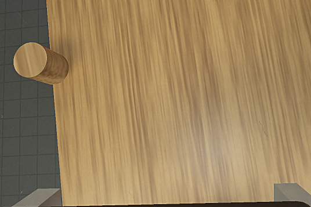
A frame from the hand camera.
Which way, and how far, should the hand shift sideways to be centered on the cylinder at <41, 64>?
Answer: My estimate is 9.9 cm left.
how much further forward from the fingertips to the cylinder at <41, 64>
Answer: Close to 6.2 cm.
